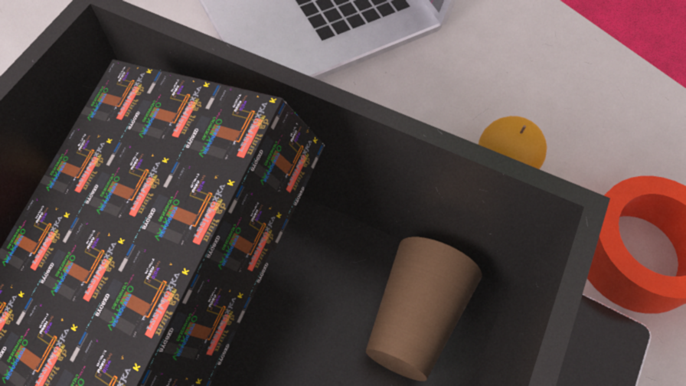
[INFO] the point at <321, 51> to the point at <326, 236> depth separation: 8.5 centimetres.
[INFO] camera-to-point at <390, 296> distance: 44.3 centimetres.
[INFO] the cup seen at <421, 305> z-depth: 42.8 centimetres.
